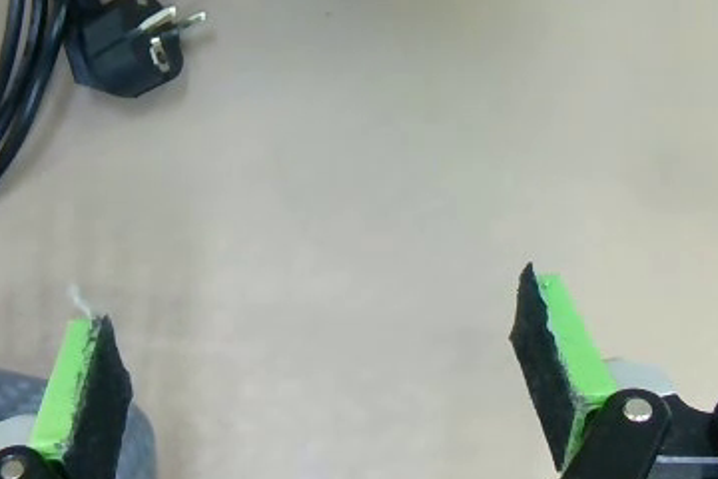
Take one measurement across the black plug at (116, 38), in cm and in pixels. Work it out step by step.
Real span ≈ 4.3 cm
Opposite edges: (78, 24), (182, 64)
Apparent span = √((182 - 78)² + (64 - 24)²) = 111 px
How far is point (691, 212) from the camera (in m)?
0.275
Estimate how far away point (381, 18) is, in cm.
27.8
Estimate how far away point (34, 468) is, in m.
0.086
